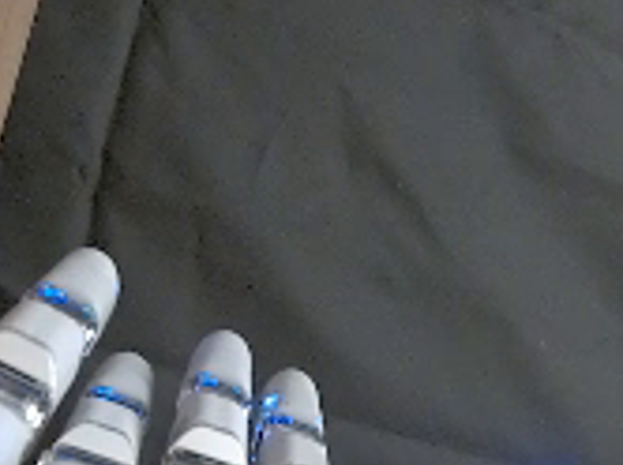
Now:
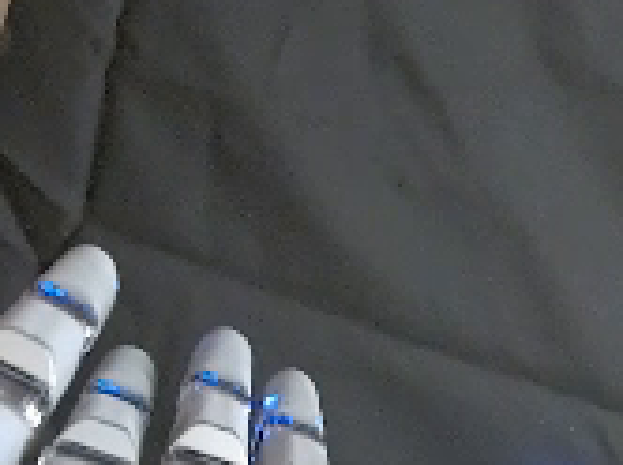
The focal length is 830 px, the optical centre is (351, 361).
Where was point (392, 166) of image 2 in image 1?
[373, 265]
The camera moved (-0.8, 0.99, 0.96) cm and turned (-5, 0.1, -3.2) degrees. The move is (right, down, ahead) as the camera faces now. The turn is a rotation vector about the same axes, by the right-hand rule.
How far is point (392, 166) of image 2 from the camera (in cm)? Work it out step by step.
Same point in image 1: (373, 265)
Lens distortion: small, but non-square pixels can throw off triangulation
Depth by eye: about 52.9 cm
